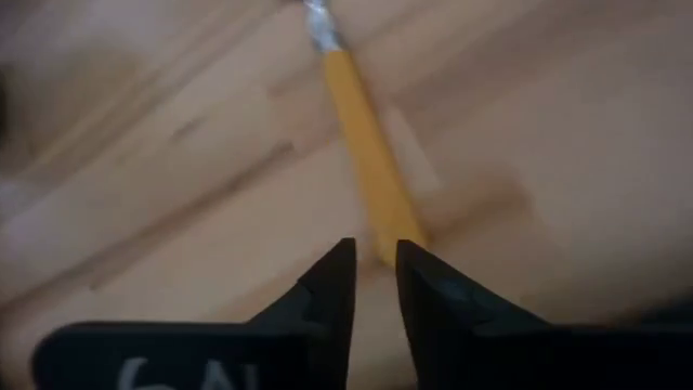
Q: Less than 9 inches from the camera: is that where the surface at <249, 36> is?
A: Yes.
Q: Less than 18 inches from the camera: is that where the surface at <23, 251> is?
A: Yes.
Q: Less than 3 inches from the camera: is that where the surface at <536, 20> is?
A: No.
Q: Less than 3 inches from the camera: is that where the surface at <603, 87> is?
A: No.
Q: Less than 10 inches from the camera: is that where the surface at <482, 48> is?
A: Yes.
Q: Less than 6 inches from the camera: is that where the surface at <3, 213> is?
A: No.
